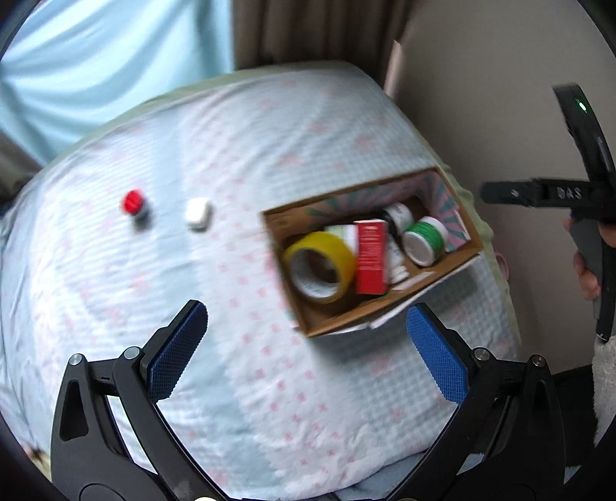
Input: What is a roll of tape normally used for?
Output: It's used for sticking things together or sealing packages.
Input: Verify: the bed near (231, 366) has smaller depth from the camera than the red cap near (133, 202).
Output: yep
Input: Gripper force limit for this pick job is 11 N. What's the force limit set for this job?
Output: 11 N
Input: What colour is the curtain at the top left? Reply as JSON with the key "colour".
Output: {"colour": "light blue"}
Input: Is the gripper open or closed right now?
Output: Open
